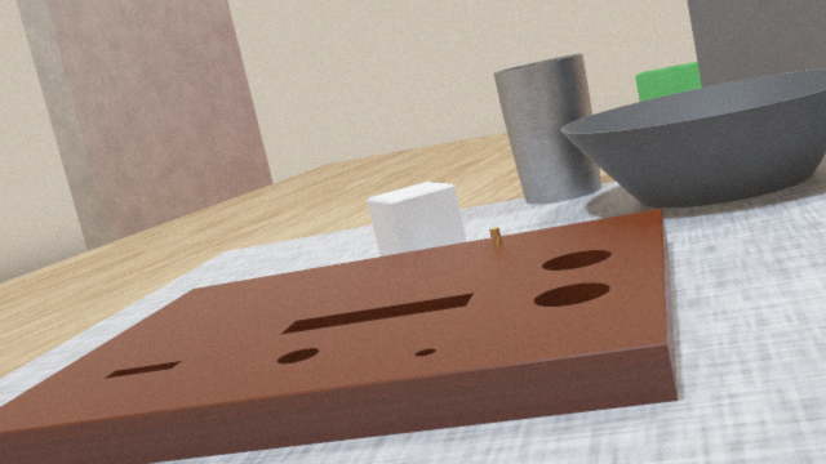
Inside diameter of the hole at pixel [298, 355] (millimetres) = 13
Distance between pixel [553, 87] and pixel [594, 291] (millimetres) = 240
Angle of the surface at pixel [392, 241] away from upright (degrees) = 1
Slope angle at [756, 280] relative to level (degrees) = 0
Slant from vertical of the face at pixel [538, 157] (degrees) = 3
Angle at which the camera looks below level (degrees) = 10
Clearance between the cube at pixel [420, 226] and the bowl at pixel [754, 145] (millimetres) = 59
